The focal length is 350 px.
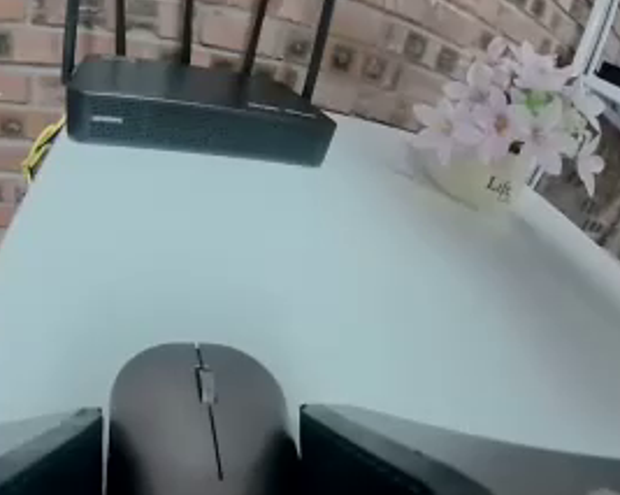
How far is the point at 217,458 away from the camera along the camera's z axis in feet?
0.314

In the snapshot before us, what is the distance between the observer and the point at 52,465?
0.063 meters

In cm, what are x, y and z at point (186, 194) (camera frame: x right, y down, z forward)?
(-8.3, -3.7, 22.9)

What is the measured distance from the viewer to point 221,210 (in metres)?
0.229

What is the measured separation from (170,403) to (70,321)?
6.0cm

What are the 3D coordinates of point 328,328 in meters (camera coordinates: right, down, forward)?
(0.010, 0.041, 0.180)

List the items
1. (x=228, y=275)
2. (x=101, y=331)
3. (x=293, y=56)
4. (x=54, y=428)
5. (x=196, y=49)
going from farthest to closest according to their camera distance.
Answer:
(x=293, y=56)
(x=196, y=49)
(x=228, y=275)
(x=101, y=331)
(x=54, y=428)

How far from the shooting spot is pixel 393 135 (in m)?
0.571

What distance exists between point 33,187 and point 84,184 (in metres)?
0.034

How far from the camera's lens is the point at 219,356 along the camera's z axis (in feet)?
0.392

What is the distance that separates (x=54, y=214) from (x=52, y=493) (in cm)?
15.3

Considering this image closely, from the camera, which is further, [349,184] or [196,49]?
[196,49]

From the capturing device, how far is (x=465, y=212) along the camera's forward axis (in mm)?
406

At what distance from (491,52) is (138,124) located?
40.8 centimetres

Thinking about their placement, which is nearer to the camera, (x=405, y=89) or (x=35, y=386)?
(x=35, y=386)

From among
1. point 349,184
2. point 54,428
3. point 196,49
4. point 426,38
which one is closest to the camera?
point 54,428

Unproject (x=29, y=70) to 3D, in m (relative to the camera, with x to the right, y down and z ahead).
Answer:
(-0.377, -0.257, 0.353)

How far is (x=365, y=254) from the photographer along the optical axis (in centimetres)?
25.0

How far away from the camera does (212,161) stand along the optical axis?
0.281m

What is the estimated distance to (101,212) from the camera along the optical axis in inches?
7.08

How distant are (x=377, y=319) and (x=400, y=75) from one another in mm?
528

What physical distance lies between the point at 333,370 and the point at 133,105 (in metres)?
0.231

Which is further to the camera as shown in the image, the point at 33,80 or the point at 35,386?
the point at 33,80
